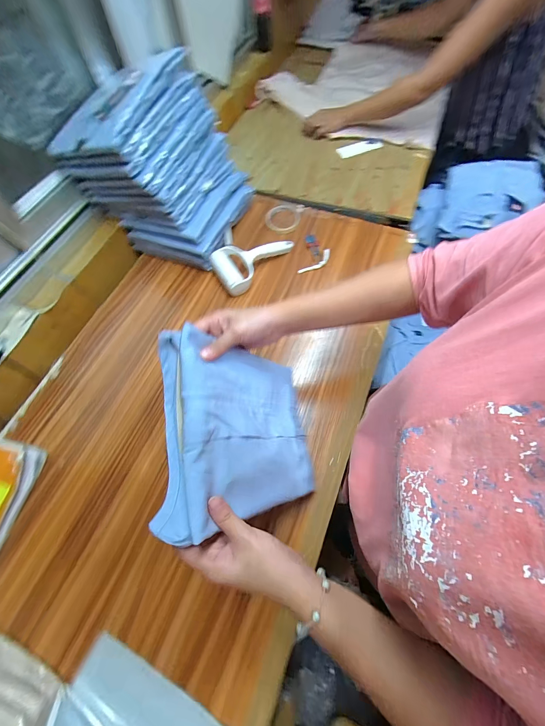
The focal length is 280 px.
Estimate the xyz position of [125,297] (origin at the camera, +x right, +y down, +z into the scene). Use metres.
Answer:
(-0.338, -0.151, 0.635)

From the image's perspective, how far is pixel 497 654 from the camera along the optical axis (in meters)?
0.148

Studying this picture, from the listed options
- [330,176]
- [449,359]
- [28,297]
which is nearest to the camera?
[449,359]

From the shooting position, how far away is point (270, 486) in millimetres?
342

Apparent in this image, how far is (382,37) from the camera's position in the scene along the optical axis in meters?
1.066

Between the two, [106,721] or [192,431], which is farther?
[106,721]

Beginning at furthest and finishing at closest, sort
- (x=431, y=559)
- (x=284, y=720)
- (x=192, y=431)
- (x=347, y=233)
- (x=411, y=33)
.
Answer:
(x=411, y=33), (x=347, y=233), (x=284, y=720), (x=192, y=431), (x=431, y=559)

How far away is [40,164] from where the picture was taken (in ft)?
1.894

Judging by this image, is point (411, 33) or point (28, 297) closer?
point (28, 297)

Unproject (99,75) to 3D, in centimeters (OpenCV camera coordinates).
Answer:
(-35.5, -59.2, 56.9)

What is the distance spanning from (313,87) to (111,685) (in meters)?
1.535

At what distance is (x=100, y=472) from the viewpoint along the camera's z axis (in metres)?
0.487

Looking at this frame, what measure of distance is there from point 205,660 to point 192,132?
2.953ft

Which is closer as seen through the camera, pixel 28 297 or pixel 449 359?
pixel 449 359

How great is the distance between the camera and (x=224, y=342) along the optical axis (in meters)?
0.339

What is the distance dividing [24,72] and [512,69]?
1163mm

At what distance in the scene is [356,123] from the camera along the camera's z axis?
0.849m

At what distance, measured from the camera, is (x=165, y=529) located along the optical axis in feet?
0.824

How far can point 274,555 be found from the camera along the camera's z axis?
10.16 inches

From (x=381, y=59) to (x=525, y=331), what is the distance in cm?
140.1

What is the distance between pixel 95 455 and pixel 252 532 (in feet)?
1.237

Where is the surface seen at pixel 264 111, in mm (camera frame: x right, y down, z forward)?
(-25, -836, 918)

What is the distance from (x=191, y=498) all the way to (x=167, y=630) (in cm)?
30.1
